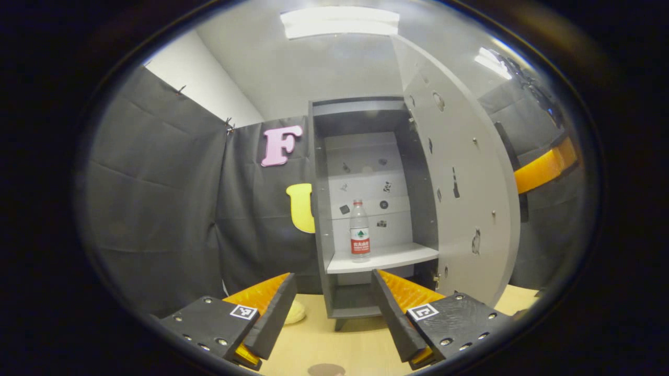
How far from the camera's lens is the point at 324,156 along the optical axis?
0.75 m

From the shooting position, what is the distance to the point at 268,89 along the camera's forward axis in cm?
211.2

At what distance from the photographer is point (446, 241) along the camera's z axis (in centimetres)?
38.6

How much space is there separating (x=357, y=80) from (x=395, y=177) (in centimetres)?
225.5

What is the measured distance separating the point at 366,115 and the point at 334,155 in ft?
1.01

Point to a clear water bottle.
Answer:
(359,228)

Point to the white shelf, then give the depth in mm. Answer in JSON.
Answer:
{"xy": [402, 256], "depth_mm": 514}

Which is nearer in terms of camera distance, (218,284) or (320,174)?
(320,174)

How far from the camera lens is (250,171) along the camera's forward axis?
104.7 centimetres

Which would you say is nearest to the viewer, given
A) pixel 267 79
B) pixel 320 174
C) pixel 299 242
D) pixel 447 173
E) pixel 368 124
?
pixel 447 173

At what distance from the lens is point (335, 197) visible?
0.79 metres

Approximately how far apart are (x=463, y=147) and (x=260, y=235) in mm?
1053

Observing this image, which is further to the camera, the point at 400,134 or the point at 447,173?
the point at 400,134

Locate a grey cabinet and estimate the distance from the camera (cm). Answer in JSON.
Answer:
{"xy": [321, 209], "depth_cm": 51.4}

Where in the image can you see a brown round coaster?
(326,369)

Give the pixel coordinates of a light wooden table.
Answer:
[324,339]

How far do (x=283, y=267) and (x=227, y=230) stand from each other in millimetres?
461

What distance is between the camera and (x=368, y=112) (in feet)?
1.85

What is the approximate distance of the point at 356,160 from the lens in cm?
82.0

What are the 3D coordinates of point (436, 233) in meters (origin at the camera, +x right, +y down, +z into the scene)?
(0.351, 0.168, 0.476)

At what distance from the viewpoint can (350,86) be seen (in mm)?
2193

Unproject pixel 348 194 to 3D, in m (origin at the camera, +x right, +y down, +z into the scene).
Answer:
(0.071, 0.025, 0.784)
